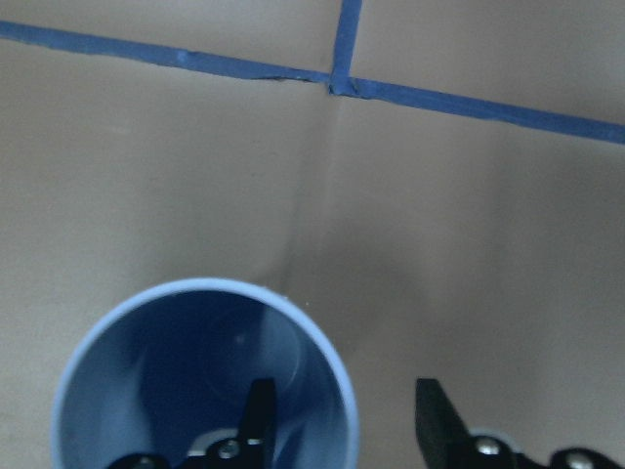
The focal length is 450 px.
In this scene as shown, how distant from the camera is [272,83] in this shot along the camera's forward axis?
0.225m

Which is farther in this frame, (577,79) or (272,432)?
(577,79)

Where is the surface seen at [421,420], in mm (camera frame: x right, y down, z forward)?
(34, 61, 147)

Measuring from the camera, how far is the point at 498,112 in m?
0.228

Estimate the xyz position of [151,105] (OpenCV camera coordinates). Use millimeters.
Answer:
(-81, -63, 222)

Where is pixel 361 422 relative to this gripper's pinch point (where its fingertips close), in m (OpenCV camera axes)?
(0.010, 0.032, 0.057)

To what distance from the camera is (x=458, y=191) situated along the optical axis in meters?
0.225

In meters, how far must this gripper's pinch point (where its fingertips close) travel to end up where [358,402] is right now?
0.062

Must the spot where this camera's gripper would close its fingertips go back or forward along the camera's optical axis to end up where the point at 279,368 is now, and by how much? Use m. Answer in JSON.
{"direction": "forward", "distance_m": 0.055}

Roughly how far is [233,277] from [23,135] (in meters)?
0.124

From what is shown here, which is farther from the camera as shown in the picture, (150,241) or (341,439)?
(150,241)

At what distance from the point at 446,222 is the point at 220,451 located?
157mm

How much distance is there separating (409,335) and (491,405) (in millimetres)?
53

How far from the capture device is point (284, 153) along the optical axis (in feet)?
0.732

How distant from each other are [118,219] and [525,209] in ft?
0.659

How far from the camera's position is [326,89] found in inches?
8.89

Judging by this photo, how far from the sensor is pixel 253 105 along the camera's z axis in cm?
22.4

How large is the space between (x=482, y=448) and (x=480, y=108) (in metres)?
0.171

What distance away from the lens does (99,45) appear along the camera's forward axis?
0.728ft

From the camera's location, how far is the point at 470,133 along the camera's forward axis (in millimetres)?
227

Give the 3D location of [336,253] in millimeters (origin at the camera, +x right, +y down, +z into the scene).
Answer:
(10, 10, 222)

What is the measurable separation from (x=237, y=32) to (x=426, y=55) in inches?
3.76

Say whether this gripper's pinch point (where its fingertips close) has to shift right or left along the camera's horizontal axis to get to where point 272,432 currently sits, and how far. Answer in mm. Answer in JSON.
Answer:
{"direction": "left", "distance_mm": 25}

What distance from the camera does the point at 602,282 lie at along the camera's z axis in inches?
8.89

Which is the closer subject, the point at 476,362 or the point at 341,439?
the point at 341,439
